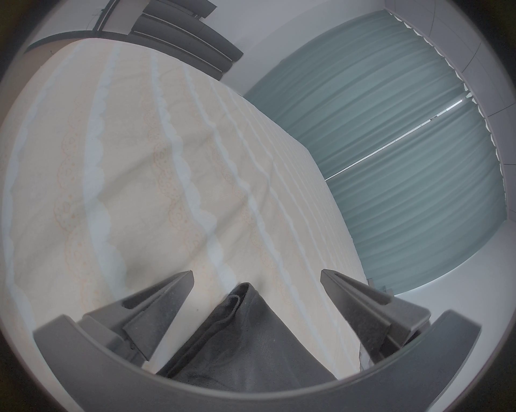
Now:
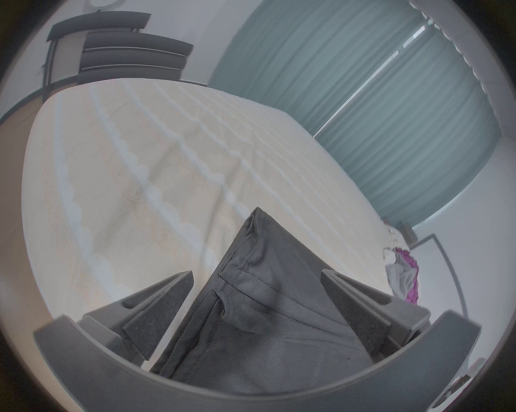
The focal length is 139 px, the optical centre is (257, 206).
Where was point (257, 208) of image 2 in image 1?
[248, 286]
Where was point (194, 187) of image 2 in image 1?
[165, 228]
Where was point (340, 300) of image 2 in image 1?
on the gripper
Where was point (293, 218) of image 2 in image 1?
[288, 291]
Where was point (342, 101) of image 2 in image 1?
[363, 155]
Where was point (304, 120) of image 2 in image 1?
[321, 161]
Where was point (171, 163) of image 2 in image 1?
[146, 178]
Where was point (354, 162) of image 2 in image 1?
[356, 217]
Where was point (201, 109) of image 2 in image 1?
[224, 115]
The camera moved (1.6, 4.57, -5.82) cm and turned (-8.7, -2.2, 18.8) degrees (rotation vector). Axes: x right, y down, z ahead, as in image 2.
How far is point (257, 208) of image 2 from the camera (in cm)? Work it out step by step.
Same point in image 1: (248, 286)
Lens distortion: too large to triangulate
Estimated depth ≈ 17.7 cm
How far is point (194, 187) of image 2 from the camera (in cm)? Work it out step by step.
Same point in image 1: (165, 228)
Lens distortion: too large to triangulate
Estimated depth ≈ 15.7 cm
